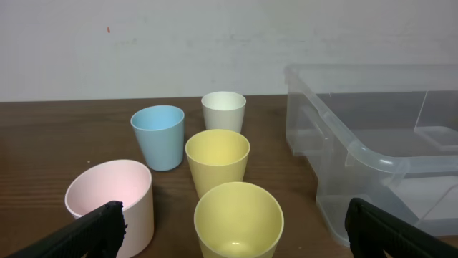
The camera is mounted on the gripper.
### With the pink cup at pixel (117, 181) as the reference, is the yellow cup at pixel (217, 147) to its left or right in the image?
Right

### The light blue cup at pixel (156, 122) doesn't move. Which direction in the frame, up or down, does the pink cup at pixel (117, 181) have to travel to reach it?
Up

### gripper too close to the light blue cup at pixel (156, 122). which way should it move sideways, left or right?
Right

